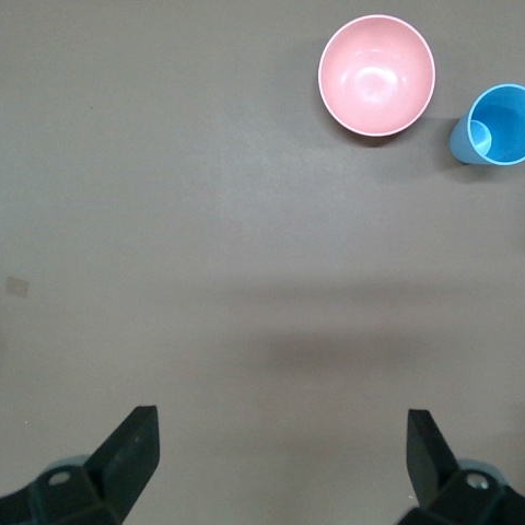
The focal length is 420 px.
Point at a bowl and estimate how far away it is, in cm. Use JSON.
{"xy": [375, 65], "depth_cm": 52.1}
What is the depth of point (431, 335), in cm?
57.6
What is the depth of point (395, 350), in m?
0.58
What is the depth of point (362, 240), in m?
0.56
